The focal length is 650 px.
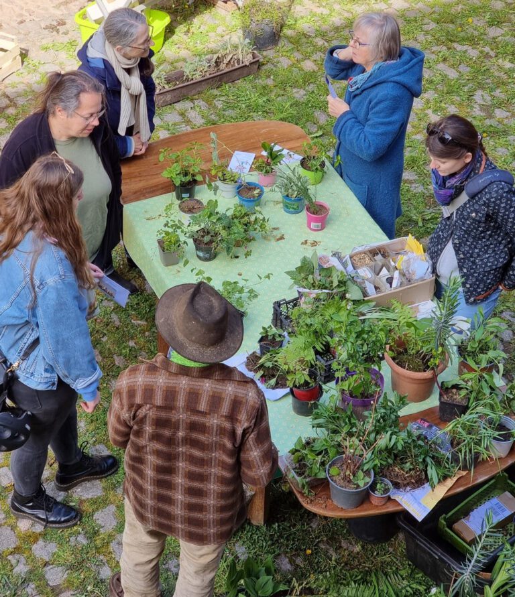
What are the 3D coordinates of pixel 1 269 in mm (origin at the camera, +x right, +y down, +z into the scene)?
(-1097, -124, 2805)

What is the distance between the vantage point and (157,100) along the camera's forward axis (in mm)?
6867

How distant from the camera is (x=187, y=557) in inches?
114

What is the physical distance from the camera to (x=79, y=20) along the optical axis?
7.05 meters

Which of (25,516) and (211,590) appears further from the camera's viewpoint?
(25,516)

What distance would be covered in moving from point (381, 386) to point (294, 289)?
910 millimetres

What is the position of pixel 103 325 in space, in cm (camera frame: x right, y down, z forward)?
(-115, 21, 489)

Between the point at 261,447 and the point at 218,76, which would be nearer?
the point at 261,447

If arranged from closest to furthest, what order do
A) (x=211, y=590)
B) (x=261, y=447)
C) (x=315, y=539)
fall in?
(x=261, y=447)
(x=211, y=590)
(x=315, y=539)

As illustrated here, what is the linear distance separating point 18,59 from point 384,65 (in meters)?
4.90

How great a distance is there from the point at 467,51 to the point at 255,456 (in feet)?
22.0

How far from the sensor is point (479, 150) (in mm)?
3566

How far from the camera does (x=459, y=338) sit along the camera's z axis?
3.33 meters

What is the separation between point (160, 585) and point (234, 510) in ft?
2.81

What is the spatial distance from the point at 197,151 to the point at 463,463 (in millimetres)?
2945

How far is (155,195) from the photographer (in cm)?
447

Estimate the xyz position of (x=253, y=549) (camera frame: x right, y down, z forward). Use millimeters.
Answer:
(-24, 1387, 3617)

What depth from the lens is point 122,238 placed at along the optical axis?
4.93 m

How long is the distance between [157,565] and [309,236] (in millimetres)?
2124

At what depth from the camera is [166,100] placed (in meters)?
6.93

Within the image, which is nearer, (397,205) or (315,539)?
(315,539)

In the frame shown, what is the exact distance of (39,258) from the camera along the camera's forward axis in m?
2.76

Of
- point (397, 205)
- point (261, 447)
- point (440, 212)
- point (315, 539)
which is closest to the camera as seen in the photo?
point (261, 447)
